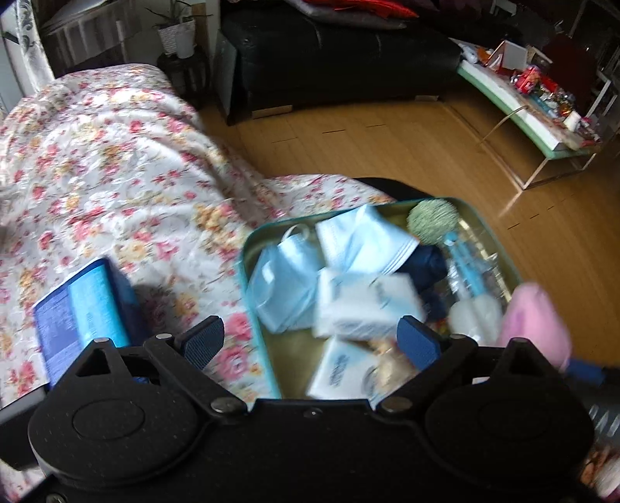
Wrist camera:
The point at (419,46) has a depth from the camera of 87.5 cm.
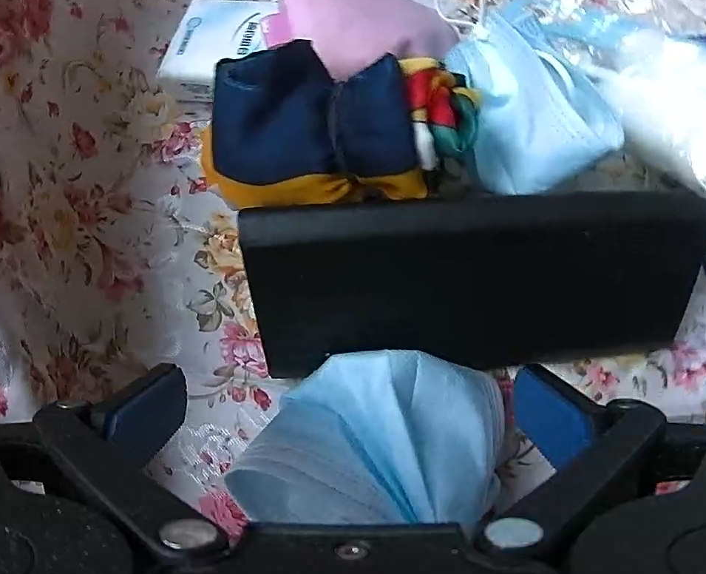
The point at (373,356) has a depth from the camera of 17.9 cm.
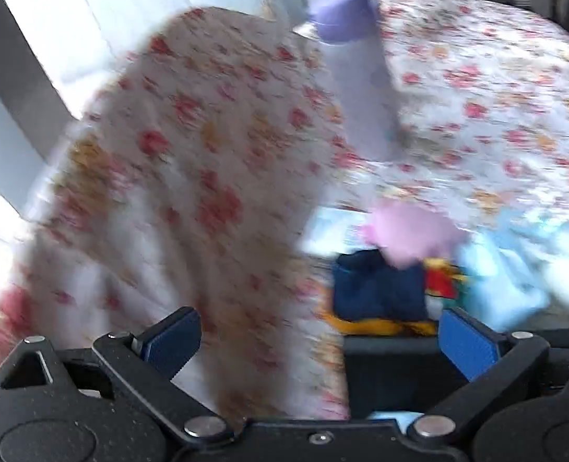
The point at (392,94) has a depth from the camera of 36.3 cm.
